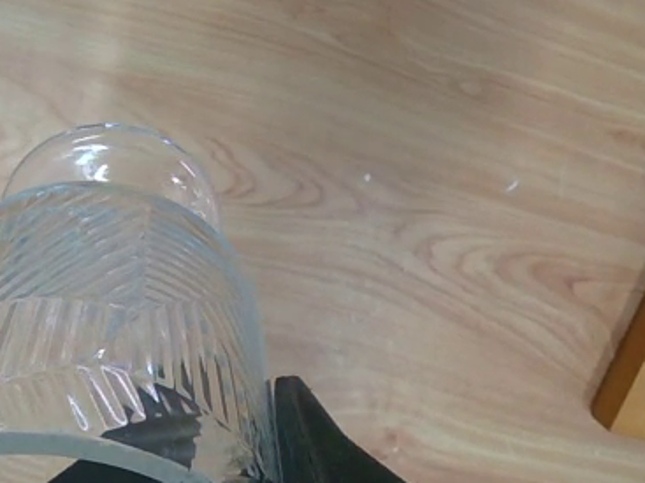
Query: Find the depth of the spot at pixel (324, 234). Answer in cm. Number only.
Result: 32.7
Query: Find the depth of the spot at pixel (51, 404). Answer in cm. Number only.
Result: 8.6
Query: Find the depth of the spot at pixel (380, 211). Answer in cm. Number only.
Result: 32.9
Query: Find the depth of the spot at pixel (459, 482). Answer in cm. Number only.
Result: 37.9
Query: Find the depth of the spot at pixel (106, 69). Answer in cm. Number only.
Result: 28.9
